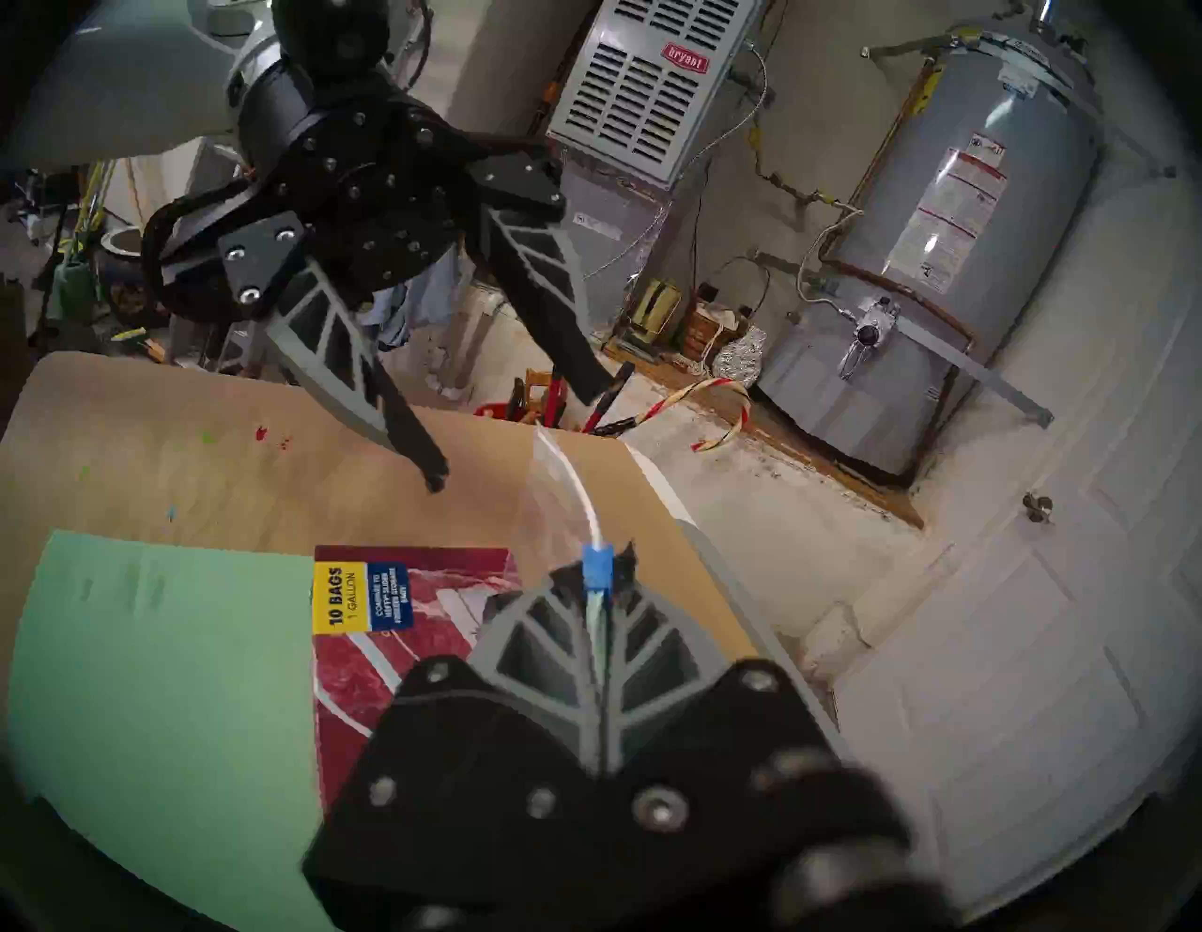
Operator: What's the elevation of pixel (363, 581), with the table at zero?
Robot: 0.0 centimetres
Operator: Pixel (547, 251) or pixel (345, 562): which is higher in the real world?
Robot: pixel (547, 251)
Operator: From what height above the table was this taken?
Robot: 19.7 centimetres
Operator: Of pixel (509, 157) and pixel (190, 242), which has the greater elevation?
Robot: pixel (509, 157)
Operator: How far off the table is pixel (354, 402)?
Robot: 12.0 centimetres
